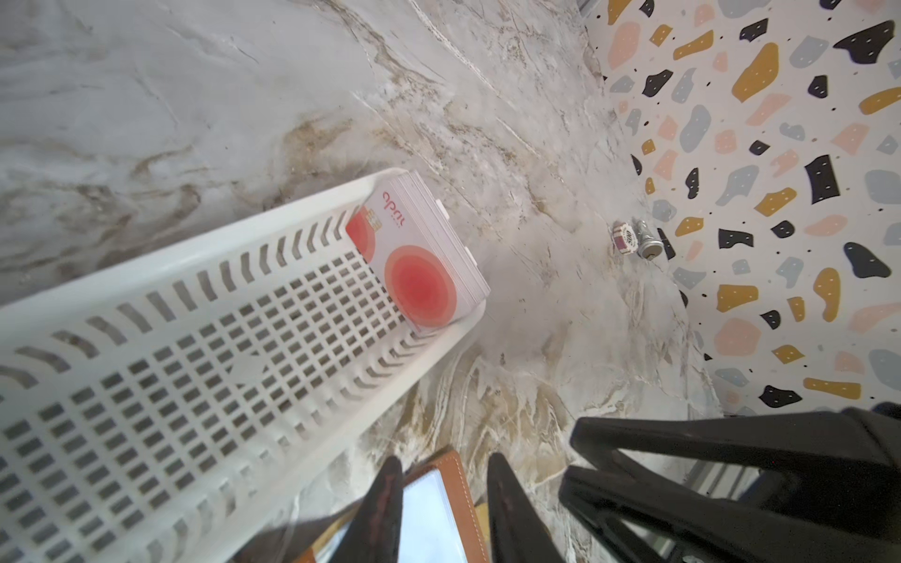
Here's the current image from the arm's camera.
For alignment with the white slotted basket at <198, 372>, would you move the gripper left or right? Left
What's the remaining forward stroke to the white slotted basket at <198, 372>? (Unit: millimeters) ~64 millimeters
